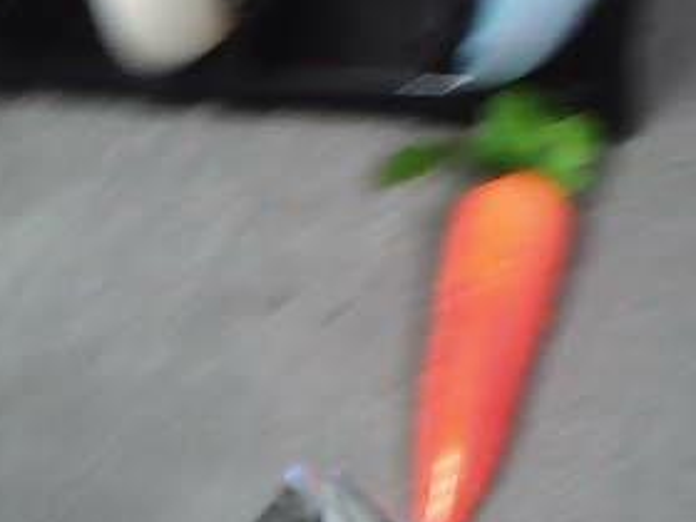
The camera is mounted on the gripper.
In three-dimensional space, how far apart are the surface at (13, 416) and the surface at (316, 431)? Measure in cm. No need to be exact. Tell me briefly.
Roughly 12 centimetres.

Please determine how far apart the surface at (60, 478) and the surface at (267, 386) are. Measure in cm. No need to be exact. Answer in a sentence.
I'd say 8 centimetres.

Of the surface at (274, 70) and the surface at (267, 386), which has the smaller depth? Tell me briefly.
the surface at (267, 386)

Depth reading at the surface at (461, 287)? Measure in cm. No need to be exact. Tell me briefly.
Estimated at 39 centimetres.

Depth of the surface at (60, 478) from the viewer? Measure in cm. No need to be exact. Tell me briefly.
Roughly 41 centimetres.

Can you tell how far the surface at (577, 142) is from the camera? Measure in cm. No need to be exact. Tell me briefly.
Estimated at 43 centimetres.

